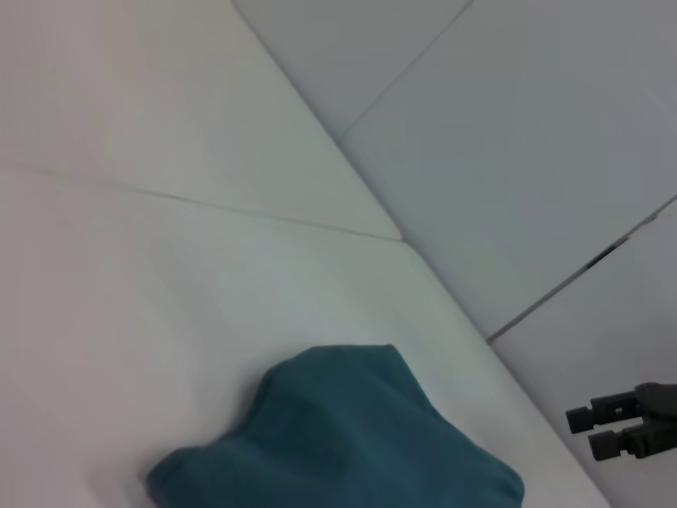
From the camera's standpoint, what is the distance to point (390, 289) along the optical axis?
0.72 meters

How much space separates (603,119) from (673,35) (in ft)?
0.38

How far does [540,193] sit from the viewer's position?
0.82 metres

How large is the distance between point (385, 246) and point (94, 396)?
53.7cm

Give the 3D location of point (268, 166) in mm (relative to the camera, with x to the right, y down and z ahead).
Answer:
(-70, -100, 712)

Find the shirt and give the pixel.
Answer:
(339, 446)

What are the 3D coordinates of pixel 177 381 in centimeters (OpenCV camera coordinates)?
(-8.9, 7.2, 37.4)

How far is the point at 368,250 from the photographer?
2.497 ft

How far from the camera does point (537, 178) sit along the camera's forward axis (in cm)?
82.0

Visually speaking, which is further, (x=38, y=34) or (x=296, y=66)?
(x=296, y=66)

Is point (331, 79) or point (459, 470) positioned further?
point (331, 79)

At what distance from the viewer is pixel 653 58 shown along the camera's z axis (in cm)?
75.4

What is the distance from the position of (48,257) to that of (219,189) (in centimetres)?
23.3

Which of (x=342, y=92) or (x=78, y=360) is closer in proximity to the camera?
(x=78, y=360)

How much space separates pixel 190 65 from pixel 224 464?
543 mm

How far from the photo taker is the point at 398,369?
554 mm

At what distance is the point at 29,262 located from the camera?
0.35 metres

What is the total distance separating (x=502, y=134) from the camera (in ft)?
2.77
